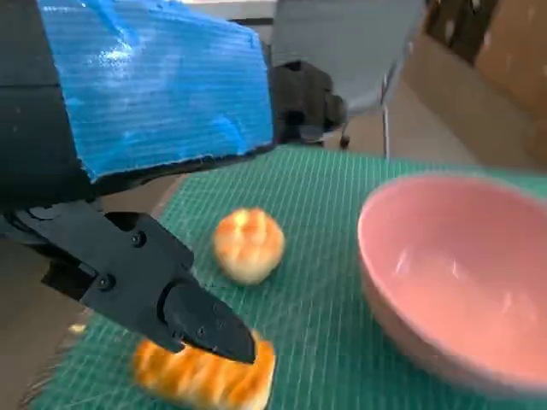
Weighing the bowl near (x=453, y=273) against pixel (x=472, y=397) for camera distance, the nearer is pixel (x=472, y=397).
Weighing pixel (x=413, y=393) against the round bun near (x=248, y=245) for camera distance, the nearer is pixel (x=413, y=393).
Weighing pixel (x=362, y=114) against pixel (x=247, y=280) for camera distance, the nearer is pixel (x=247, y=280).
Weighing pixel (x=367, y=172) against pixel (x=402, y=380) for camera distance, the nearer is pixel (x=402, y=380).
